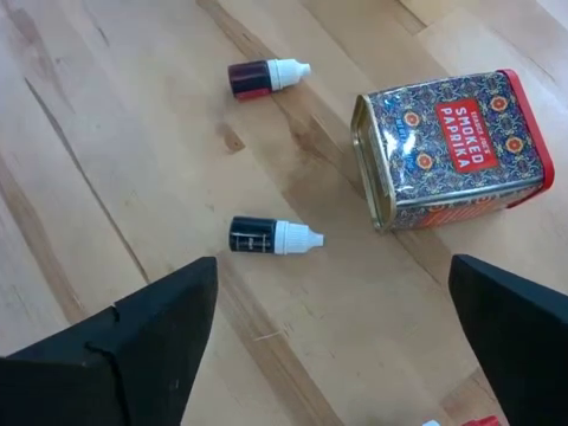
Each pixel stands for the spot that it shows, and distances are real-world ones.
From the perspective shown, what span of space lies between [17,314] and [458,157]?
24.0cm

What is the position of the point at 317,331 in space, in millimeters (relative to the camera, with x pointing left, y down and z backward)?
(-18, 62, -199)

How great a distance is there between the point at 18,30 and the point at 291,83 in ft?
0.616

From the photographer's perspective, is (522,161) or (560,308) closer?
(560,308)

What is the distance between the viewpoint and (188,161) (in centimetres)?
23.0

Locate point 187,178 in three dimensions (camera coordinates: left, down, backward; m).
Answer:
(0.056, -0.020, -0.227)

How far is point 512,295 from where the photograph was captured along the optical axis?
7.9cm

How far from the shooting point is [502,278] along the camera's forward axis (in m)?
0.088

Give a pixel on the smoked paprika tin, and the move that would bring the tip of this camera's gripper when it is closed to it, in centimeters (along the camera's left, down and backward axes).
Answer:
[451, 148], offset (-6.3, -4.9, -7.0)

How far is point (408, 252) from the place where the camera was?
20.8 cm

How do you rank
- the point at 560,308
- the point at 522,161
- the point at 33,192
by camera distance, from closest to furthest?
the point at 560,308 → the point at 522,161 → the point at 33,192

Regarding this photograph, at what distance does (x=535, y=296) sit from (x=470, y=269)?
0.063 ft

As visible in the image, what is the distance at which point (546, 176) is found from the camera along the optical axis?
0.559 ft

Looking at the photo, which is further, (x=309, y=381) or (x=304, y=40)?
(x=304, y=40)

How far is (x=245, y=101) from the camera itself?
24.0 centimetres

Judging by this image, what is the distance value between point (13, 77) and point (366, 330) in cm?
26.6

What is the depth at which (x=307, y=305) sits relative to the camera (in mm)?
203

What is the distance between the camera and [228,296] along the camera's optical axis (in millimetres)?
207
